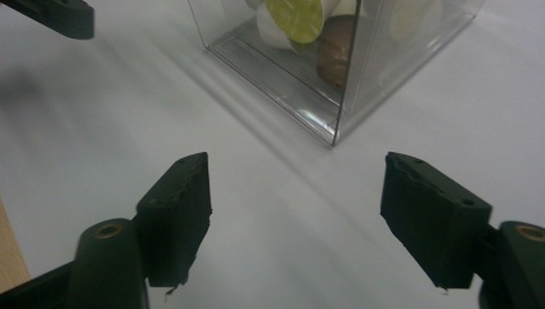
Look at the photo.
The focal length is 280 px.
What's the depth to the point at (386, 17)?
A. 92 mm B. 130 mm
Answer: B.
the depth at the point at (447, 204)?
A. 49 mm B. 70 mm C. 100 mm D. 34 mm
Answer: B.
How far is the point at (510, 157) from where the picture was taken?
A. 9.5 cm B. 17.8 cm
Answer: B.
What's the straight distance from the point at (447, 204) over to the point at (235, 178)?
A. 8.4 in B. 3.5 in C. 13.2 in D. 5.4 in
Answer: D.
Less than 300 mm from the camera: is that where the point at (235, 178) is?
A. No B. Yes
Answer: B.
